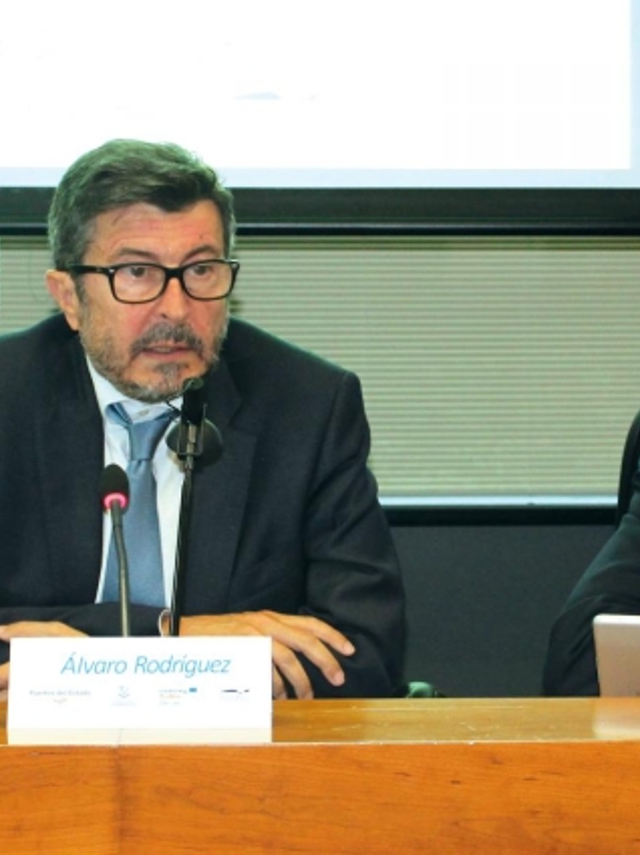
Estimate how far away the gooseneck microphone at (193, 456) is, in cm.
423.4
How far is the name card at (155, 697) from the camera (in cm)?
329.9
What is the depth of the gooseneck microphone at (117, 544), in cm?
412.1
